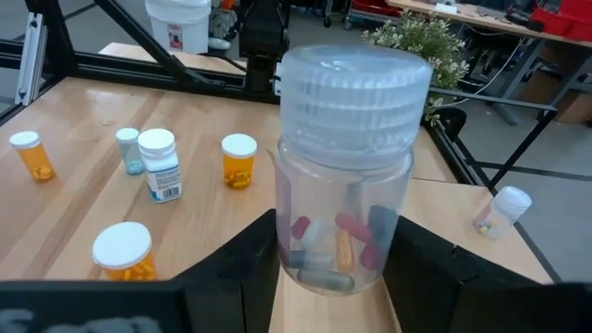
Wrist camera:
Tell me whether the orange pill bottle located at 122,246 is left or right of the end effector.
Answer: Left
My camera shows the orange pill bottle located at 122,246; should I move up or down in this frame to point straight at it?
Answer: Down
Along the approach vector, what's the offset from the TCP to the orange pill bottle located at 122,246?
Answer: 11.9 cm
